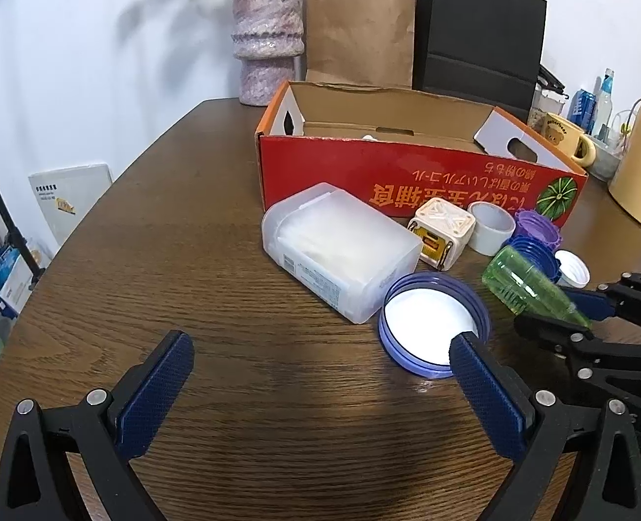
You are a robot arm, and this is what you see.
Camera distance of the brown wooden counter located at (x=205, y=237)?

around 8.8 inches

What's the extra depth of the spot at (x=542, y=114) beyond the spot at (x=233, y=466)?

around 13.9 inches

Could you estimate how far the spot at (x=275, y=42) is from the camera?

around 15.6 inches

the depth at the spot at (x=123, y=265)?

around 7.7 inches

